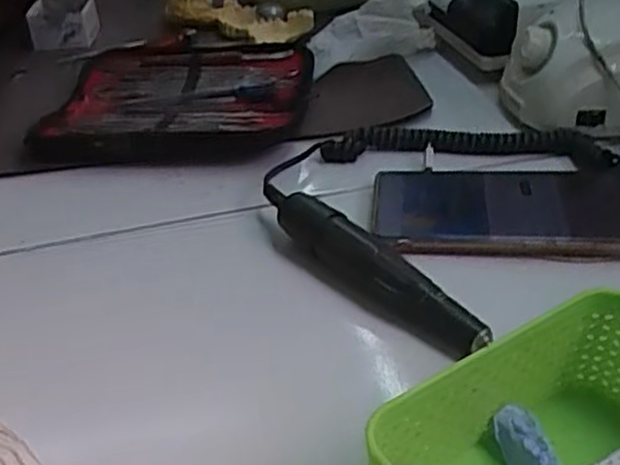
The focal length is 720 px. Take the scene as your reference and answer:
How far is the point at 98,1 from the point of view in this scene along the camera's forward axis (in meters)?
0.741

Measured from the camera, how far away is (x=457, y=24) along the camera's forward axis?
0.601 meters

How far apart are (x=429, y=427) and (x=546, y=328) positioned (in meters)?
0.061

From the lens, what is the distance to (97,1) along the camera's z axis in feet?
2.426

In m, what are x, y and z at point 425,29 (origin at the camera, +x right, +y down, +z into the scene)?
(0.102, -0.179, 0.637)

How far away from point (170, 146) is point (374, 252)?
0.638 ft

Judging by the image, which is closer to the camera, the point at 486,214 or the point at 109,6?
the point at 486,214

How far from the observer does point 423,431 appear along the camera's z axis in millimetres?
268

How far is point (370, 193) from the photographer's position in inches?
18.76

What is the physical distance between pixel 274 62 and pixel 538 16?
0.210 metres

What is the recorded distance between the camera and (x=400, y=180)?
463mm

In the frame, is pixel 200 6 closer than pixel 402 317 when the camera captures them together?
No

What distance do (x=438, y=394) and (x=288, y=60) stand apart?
0.400 metres

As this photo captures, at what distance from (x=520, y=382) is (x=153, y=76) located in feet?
1.383

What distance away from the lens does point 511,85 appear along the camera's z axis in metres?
0.535

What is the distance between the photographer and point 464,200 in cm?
43.6

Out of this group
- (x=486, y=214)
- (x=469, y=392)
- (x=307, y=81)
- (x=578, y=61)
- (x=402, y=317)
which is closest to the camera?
(x=469, y=392)

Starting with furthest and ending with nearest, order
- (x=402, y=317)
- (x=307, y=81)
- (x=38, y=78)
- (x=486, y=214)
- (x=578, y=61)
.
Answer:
(x=38, y=78) → (x=307, y=81) → (x=578, y=61) → (x=486, y=214) → (x=402, y=317)

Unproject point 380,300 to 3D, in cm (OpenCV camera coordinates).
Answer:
(3.7, 3.6, 38.0)

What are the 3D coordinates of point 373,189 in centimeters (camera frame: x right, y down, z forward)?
(4.1, -2.8, 47.2)

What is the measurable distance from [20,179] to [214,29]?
0.270 meters

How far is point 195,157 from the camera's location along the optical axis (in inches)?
20.03

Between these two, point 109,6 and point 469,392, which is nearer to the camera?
point 469,392
